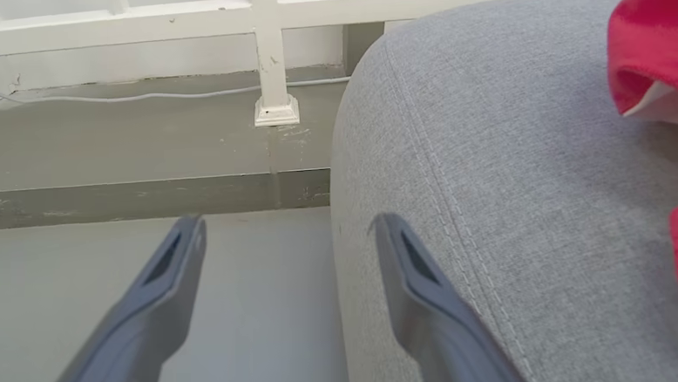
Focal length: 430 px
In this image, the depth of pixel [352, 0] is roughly 577mm.
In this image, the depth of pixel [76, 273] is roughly 534mm.
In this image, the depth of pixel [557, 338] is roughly 145mm.
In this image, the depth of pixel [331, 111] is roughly 700mm.
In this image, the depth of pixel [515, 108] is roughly 221mm.
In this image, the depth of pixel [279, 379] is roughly 445mm.
